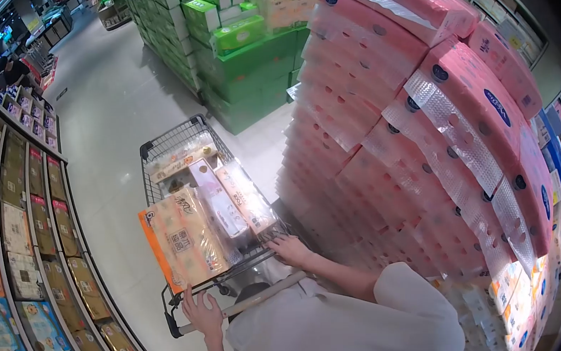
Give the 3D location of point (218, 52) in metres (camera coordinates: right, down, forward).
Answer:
(-0.330, -0.698, 1.055)

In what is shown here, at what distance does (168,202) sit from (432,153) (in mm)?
695

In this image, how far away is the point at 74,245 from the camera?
3.601 ft

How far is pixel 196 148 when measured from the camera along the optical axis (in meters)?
0.831

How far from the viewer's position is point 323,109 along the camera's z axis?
566 mm

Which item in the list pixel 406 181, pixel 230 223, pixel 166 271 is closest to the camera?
pixel 406 181

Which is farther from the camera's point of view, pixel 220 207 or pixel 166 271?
pixel 220 207

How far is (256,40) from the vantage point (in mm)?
1177

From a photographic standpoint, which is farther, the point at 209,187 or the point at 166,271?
the point at 209,187

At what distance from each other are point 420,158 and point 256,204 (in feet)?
1.755

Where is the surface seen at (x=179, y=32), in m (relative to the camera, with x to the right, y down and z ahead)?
(-0.631, -0.959, 1.097)

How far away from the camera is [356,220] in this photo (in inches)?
31.63

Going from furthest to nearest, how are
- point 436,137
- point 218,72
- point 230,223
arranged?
point 218,72 → point 230,223 → point 436,137

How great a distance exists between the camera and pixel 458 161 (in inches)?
13.20

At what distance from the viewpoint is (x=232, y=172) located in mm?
780

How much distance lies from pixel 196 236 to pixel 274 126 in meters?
1.345

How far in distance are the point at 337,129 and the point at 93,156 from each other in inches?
94.59

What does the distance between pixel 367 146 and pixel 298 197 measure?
2.190 ft

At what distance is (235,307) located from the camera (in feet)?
1.722

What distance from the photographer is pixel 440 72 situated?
0.880 feet

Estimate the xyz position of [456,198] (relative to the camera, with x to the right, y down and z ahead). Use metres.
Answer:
(0.338, 0.038, 0.313)

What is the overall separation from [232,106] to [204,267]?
124.7 cm

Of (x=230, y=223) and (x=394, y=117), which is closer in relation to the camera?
(x=394, y=117)
